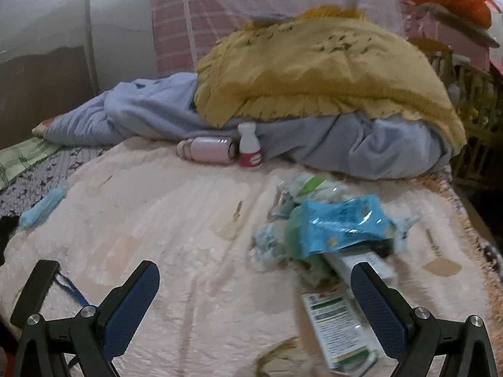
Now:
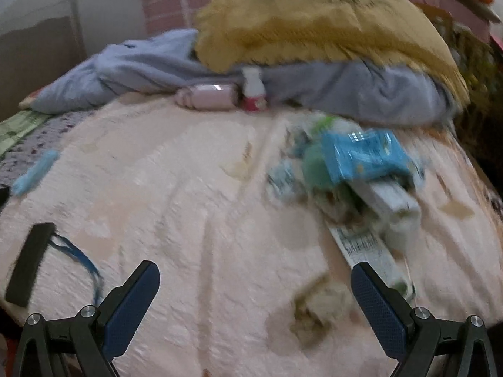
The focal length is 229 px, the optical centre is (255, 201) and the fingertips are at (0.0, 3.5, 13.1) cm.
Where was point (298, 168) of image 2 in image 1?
[281, 231]
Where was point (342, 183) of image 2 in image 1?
[313, 255]
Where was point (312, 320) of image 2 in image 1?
out of view
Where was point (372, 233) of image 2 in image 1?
[344, 300]
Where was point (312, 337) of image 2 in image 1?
out of view
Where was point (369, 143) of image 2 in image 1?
[346, 211]
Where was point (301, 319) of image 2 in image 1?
out of view
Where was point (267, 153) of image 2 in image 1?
[254, 214]
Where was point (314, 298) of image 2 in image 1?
[271, 364]
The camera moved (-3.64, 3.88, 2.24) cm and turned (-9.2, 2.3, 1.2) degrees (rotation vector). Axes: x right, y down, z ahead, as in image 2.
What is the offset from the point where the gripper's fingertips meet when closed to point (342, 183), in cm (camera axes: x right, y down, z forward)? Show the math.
In image 1: (313, 255)
Lens distortion: small
Without the rotation = (313, 255) rotated by (9.2, -2.3, -1.2) degrees = (303, 216)
Parallax in x = 303 − 342 = -39 px
Pixels from centre = 303 − 255 = 48 px
Depth = (focal length × move right − pixels from centre × move ahead) / parallax = (229 × (-3.64) − 48 × 2.24) / (-39) = (-833.56 − 107.52) / (-39) = -941.08 / (-39) = 24.1 cm
Right of the camera ≈ 9.7 cm
Down from the camera ≈ -1.9 cm
From the fingertips = (right, down, depth) − fingertips = (9.7, -1.9, 24.1) − (0.0, 3.5, 13.1) = (9.7, -5.4, 11.0) cm
Would the fingertips close on that exact spot? no
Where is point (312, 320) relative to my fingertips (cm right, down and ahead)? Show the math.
In image 1: out of view, so can't triangulate
Depth by eye ≈ 16.2 cm
Right of the camera ≈ 4.6 cm
Down from the camera ≈ 9.7 cm
From the fingertips = (right, down, depth) − fingertips = (4.6, 9.7, 16.2) − (0.0, 3.5, 13.1) = (4.6, 6.2, 3.1) cm
Would the fingertips close on that exact spot? no
